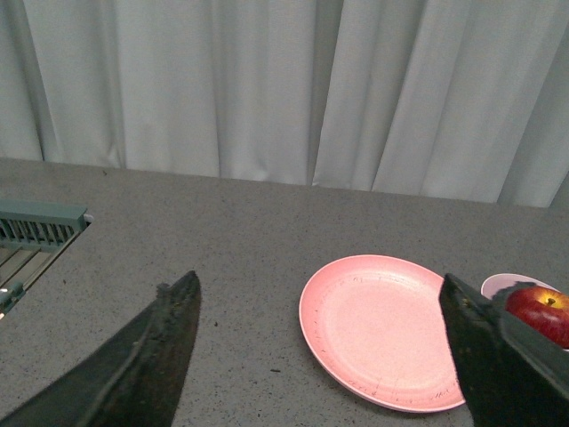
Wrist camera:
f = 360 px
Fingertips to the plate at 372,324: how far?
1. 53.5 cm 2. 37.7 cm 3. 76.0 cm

2

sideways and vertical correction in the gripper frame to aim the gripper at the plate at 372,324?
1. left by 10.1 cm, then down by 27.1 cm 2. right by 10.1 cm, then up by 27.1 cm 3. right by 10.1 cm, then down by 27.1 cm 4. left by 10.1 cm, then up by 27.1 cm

3

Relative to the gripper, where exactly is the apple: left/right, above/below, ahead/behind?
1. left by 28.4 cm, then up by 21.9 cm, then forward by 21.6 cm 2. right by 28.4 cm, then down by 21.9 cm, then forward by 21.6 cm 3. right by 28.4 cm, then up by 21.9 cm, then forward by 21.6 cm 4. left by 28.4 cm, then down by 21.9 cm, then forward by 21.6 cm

2

